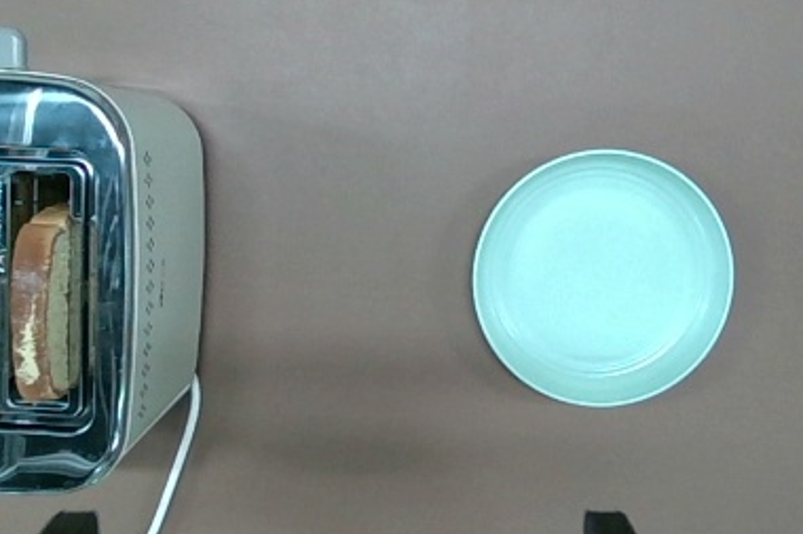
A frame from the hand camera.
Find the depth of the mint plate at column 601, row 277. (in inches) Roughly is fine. 25 in
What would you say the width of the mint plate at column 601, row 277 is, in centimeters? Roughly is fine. 20 cm
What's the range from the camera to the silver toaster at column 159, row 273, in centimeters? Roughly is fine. 52 cm
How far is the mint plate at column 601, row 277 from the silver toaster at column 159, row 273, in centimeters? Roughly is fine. 33 cm
